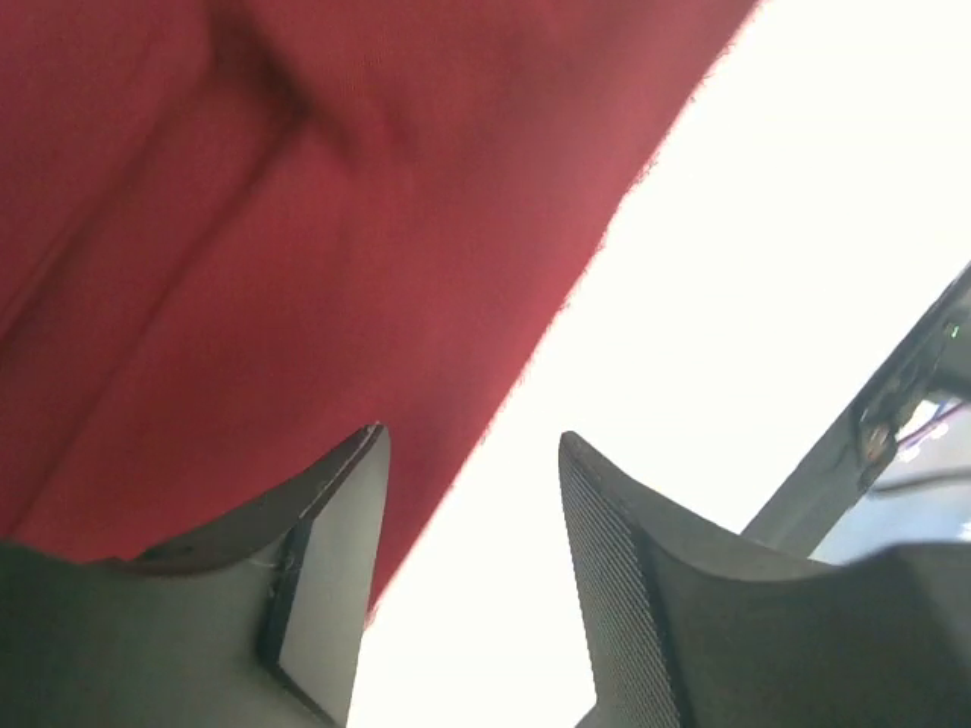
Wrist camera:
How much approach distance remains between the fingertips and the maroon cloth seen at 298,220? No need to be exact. 5cm
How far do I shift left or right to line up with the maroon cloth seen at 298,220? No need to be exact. left by 4cm
